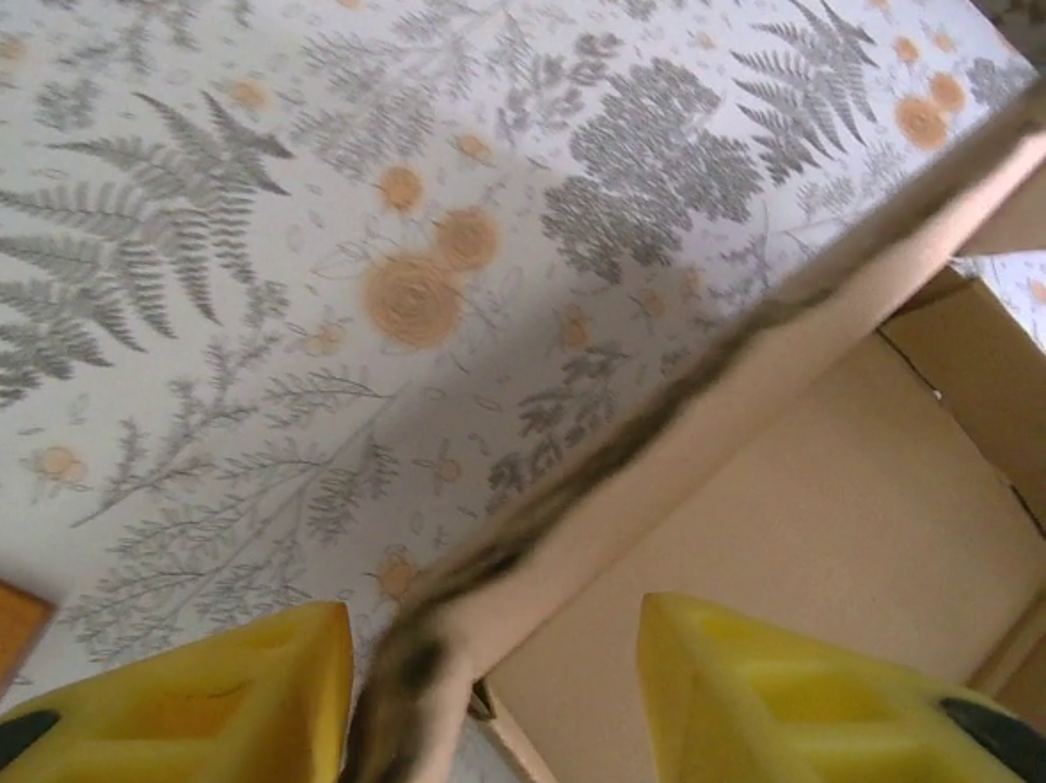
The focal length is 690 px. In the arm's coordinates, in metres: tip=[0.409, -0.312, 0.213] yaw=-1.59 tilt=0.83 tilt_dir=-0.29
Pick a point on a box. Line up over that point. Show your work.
Box: pixel (842, 485)
Going straight down, the gripper lands at: (358, 626)
Offset right in the picture ≈ 0.222 m
Offset up in the picture ≈ 0.058 m
Picture right, in the arm's axes = (cos(yaw), sin(yaw)) = (cos(-1.59), sin(-1.59)) = (-0.019, -1.000)
Picture up, in the arm's axes = (-sin(yaw), cos(yaw)) = (1.000, -0.019)
Move = offset right * picture right + offset up * picture up = 0.222 * (-0.019, -1.000) + 0.058 * (1.000, -0.019) = (0.054, -0.223) m
Target = tip + move = (0.409, -0.312) + (0.054, -0.223) = (0.463, -0.535) m
Distance to move = sqrt(0.054^2 + (-0.223)^2) = 0.229 m
Lined up to begin with (within 0.02 m)? 0.229 >= 0.02, so no
